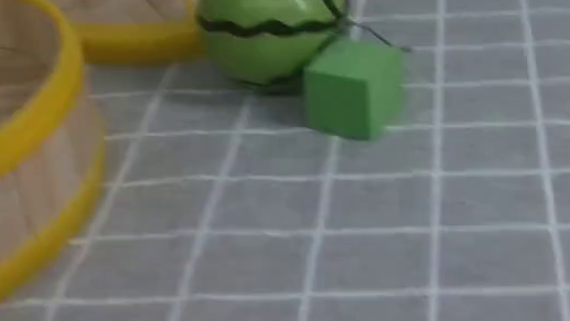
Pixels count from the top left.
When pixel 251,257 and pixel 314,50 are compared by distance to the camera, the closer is pixel 251,257.
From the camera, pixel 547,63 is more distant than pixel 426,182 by 7cm.
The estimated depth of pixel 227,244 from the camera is 41cm.
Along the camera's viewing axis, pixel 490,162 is 44cm out.
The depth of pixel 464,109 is 48cm.
